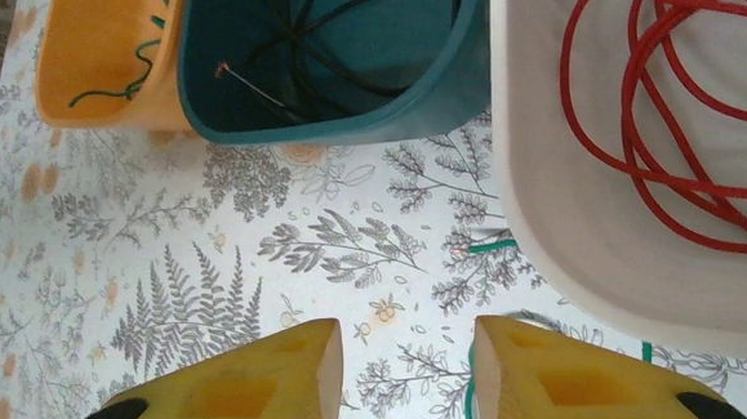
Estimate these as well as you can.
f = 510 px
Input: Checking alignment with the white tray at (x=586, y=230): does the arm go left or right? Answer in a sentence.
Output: With the gripper as reference, the white tray at (x=586, y=230) sits to the right.
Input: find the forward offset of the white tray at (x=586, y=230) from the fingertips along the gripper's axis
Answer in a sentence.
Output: Looking down the gripper's axis, the fingertips are behind the white tray at (x=586, y=230) by 6.4 centimetres.
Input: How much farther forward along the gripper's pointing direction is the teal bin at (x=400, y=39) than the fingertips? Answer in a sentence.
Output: Projected onto the approach axis, the distance from the fingertips to the teal bin at (x=400, y=39) comes to 18.4 centimetres.
